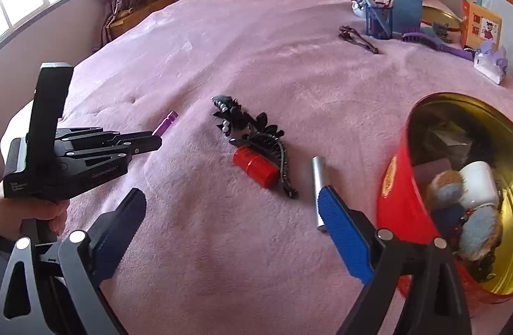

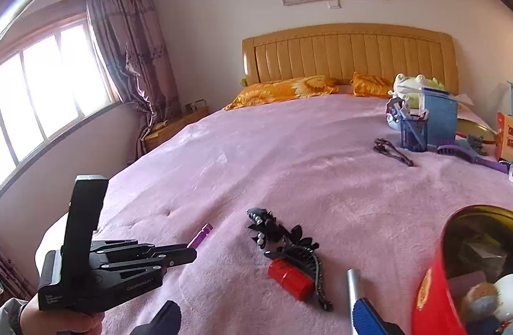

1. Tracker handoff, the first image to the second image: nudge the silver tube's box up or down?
down
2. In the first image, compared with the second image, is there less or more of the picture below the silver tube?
more
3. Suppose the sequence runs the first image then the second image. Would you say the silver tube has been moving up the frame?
no
